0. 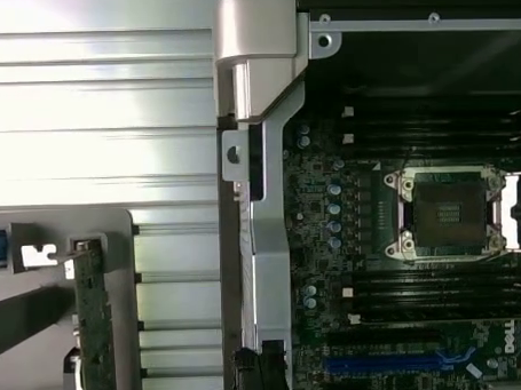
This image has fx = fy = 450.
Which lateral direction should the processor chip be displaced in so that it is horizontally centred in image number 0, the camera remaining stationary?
left
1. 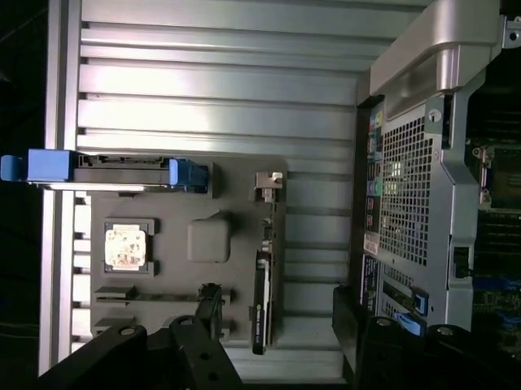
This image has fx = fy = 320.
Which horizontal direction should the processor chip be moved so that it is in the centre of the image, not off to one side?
right
